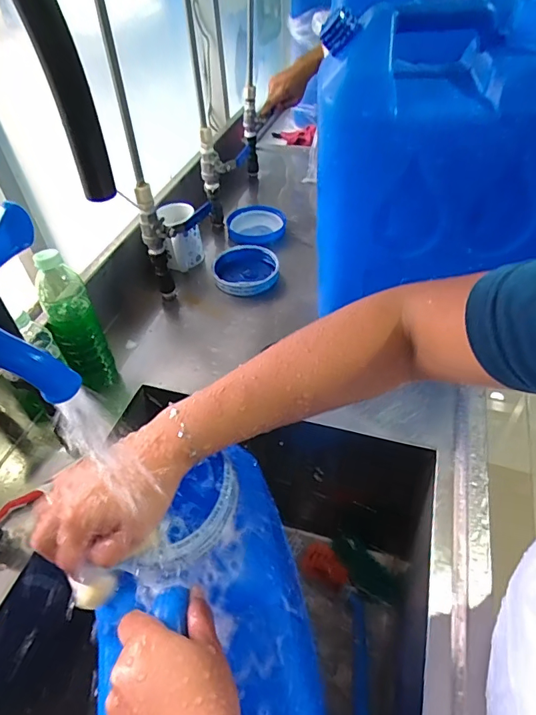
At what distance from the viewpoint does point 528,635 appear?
0.842 feet

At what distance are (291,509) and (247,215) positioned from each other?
1.985 feet

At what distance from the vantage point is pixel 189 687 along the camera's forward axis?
272 millimetres

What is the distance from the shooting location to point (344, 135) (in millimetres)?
509

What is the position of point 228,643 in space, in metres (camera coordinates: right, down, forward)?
(-0.032, 0.230, 0.364)

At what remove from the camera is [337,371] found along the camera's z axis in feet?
1.115

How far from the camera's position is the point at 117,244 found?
0.762 meters

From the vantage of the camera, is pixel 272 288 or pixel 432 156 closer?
pixel 432 156

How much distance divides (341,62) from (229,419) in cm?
41.1

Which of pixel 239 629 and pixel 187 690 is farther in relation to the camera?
pixel 239 629

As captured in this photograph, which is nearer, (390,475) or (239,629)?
(239,629)

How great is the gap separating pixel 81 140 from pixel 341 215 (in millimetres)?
363

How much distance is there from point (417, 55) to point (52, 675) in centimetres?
105.2

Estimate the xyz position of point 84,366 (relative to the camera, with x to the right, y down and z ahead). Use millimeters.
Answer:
(-262, 13, 645)

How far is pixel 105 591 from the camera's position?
1.174 ft

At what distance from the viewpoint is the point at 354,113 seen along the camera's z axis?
0.487m

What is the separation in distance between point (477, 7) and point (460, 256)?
0.856 feet

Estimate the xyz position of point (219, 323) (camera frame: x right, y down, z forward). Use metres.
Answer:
(-0.089, -0.061, 0.817)

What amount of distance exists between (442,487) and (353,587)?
0.338 m

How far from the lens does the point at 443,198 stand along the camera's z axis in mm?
521

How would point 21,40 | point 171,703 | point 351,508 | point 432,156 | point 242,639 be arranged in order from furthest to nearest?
point 351,508
point 21,40
point 432,156
point 242,639
point 171,703

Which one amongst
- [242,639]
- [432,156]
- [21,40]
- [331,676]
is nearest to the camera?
[242,639]

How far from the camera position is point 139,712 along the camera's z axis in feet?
0.875
